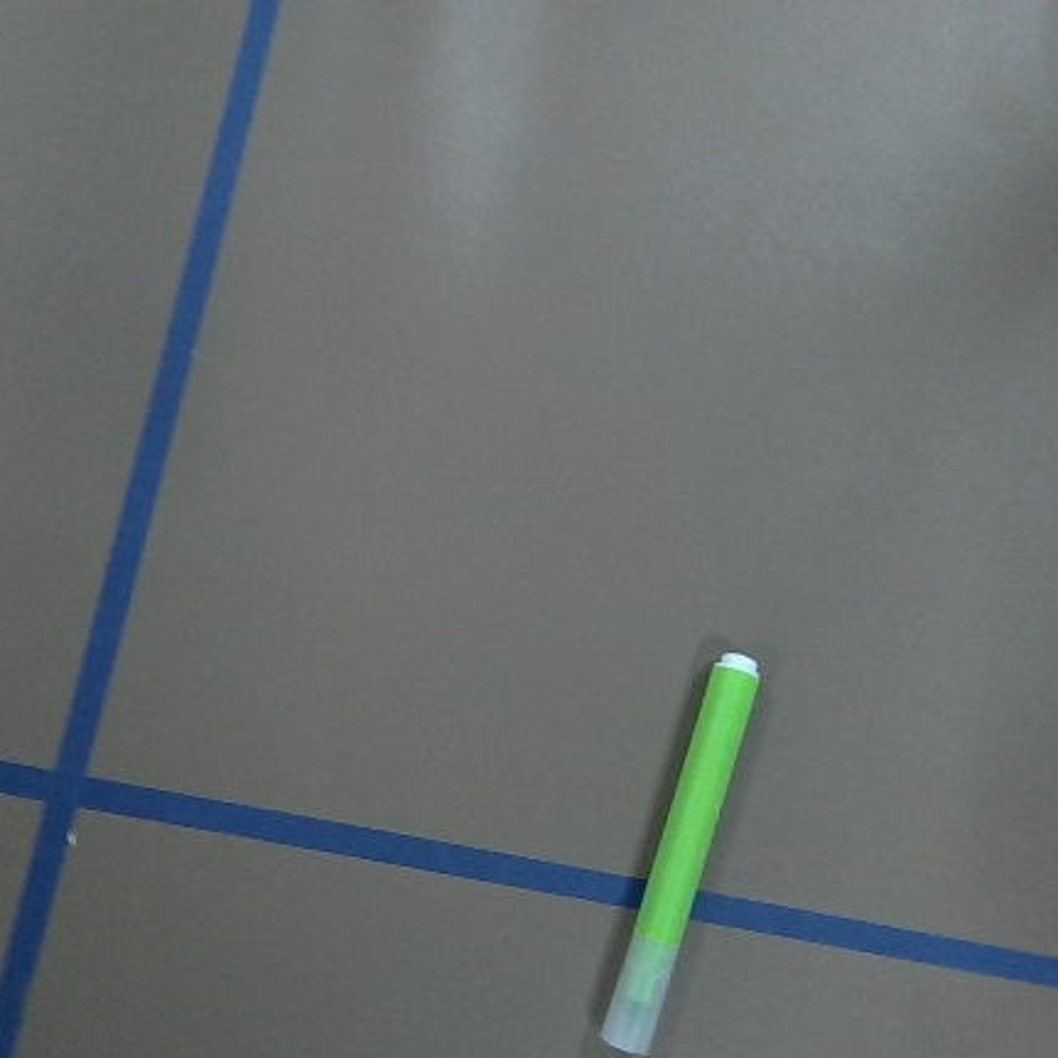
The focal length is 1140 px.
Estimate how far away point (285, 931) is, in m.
0.359
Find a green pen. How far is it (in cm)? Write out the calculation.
Position in the image: (732, 681)
Edges: (622, 1050), (742, 656)
Size in pixels = √((742 − 622)² + (1050 − 656)²) = 412 px
Actual size ≈ 13.0 cm
Depth = focal length × actual size ÷ size in pixels = 1140 × 13.0 ÷ 412 = 36.0 cm
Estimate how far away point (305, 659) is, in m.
0.370
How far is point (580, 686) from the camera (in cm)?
38.1
